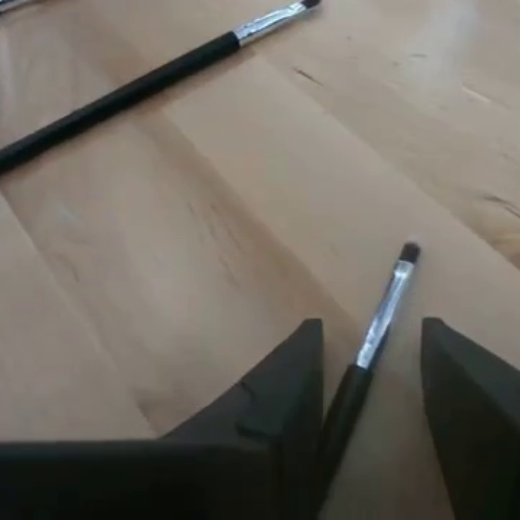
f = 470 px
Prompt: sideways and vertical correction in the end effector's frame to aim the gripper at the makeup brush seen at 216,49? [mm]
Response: 49 millimetres to the left, then 68 millimetres up

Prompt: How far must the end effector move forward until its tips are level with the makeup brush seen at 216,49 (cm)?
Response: 7.6 centimetres

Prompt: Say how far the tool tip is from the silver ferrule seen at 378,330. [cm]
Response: 0.4 centimetres

